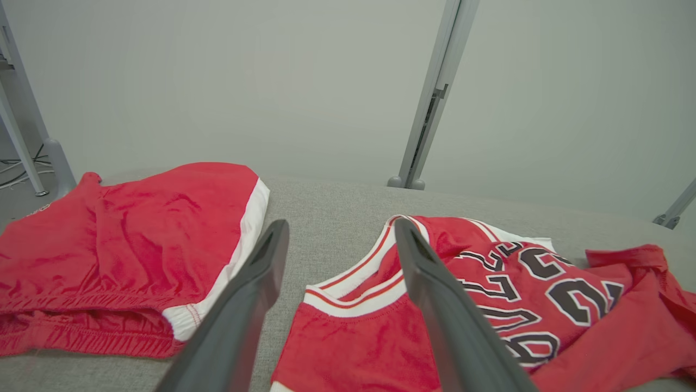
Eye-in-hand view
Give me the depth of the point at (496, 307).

21.1 cm

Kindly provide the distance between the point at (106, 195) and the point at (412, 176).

67.1 cm

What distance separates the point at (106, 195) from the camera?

28.5 cm

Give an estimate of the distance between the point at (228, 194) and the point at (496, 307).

28.5 cm

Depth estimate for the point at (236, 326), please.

6.5 cm

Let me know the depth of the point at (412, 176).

76.9 cm

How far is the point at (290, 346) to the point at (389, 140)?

61.7 cm

